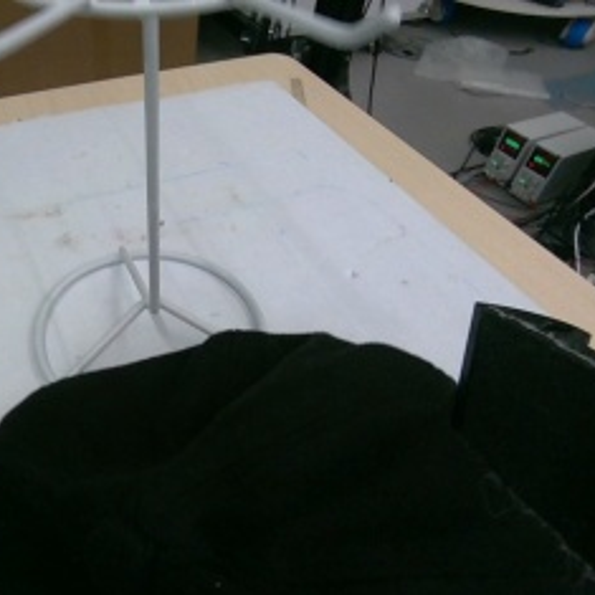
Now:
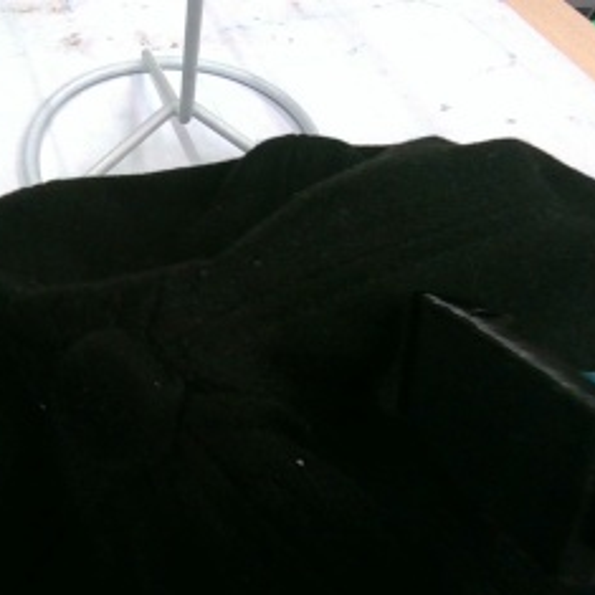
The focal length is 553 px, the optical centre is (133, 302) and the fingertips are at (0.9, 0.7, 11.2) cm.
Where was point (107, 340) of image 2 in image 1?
[112, 524]
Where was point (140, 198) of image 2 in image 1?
[126, 388]
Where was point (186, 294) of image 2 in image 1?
[154, 491]
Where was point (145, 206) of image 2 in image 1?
[130, 394]
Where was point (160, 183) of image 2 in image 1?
[139, 374]
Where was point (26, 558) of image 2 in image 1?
out of view
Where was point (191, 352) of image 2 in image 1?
[158, 526]
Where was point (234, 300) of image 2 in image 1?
[180, 492]
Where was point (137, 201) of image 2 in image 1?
[124, 391]
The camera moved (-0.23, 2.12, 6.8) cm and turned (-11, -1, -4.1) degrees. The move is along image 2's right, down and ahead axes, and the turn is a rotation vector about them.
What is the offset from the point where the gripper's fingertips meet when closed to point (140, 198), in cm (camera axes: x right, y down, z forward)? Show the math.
Match in image 1: (126, 388)
Lens distortion: small
Without the rotation = (126, 388) rotated by (11, 1, 4.1) degrees = (133, 281)
Parallax in y = 281 - 198 = 83 px
Pixels from centre = 281 - 302 = -21 px
Depth = (focal length * move down - pixels from centre * move ahead) / parallax = (553 * 2.12 - (-21) * 6.8) / 83 = (1172.36 - (-142.8)) / 83 = 1315.16 / 83 = 15.8 cm
Right of the camera = (x - centre x) * depth / focal length = (140 - 133) * 15.8 / 553 = 0.2 cm
Down from the camera = (y - centre y) * depth / focal length = (198 - 302) * 15.8 / 553 = -3.0 cm
From the fingertips = (right, down, depth) - fingertips = (0.2, -3.0, 15.8) - (0.9, 0.7, 11.2) = (-0.7, -3.7, 4.6) cm
Between the fingers? no
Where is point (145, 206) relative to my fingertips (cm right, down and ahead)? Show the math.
Match in image 1: (130, 394)
Lens distortion: small
Without the rotation = (130, 394) rotated by (11, 1, 4.1) degrees = (137, 287)
Parallax in y = 287 - 206 = 81 px
Pixels from centre = 287 - 302 = -15 px
Depth = (focal length * move down - pixels from centre * move ahead) / parallax = (553 * 2.12 - (-15) * 6.8) / 81 = (1172.36 - (-102)) / 81 = 1274.36 / 81 = 15.7 cm
Right of the camera = (x - centre x) * depth / focal length = (145 - 133) * 15.7 / 553 = 0.3 cm
Down from the camera = (y - centre y) * depth / focal length = (206 - 302) * 15.7 / 553 = -2.7 cm
From the fingertips = (right, down, depth) - fingertips = (0.3, -2.7, 15.7) - (0.9, 0.7, 11.2) = (-0.6, -3.4, 4.5) cm
Between the fingers? no
